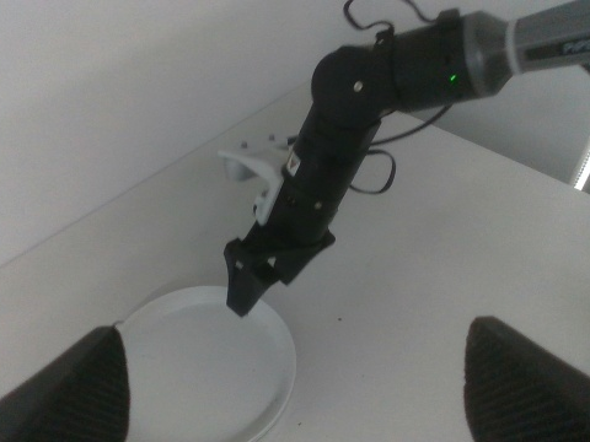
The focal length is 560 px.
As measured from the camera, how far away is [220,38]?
75.6 cm

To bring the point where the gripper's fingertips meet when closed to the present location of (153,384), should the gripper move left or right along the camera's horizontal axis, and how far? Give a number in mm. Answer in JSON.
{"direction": "left", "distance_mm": 144}

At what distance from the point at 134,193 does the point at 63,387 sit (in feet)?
2.33

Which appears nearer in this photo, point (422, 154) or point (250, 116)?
point (422, 154)

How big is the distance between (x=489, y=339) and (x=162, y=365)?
1.712ft

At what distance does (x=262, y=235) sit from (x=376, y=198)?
0.969ft

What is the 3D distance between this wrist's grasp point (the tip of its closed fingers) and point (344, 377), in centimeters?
45.6

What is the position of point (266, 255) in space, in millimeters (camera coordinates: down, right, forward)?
(29, -24, 458)

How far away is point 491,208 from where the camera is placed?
71.2 centimetres

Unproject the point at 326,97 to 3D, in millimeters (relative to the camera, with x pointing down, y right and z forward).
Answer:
(-88, 22, 398)

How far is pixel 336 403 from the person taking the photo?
53.8cm

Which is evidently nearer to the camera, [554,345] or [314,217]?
[314,217]

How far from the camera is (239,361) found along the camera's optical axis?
582mm

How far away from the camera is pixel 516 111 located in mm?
860

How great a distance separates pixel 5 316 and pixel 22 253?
0.307 ft

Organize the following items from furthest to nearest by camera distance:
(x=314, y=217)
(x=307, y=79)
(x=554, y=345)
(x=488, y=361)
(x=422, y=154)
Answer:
(x=307, y=79) → (x=422, y=154) → (x=554, y=345) → (x=314, y=217) → (x=488, y=361)

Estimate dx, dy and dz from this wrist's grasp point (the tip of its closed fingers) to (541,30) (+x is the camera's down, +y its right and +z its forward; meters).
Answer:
(-0.144, 0.145, 0.214)

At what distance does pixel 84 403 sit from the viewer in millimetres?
95

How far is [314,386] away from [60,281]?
32.9cm

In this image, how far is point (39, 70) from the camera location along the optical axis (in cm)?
57.7

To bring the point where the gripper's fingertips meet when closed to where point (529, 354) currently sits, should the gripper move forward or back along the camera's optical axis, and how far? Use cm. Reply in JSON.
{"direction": "back", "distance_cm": 2.1}

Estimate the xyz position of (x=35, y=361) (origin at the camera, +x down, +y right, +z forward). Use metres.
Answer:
(0.147, -0.272, 0.577)

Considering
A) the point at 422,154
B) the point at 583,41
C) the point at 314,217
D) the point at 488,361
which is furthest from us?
the point at 422,154

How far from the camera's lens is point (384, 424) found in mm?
520

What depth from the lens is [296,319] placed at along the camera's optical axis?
0.61 metres

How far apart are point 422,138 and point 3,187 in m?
0.56
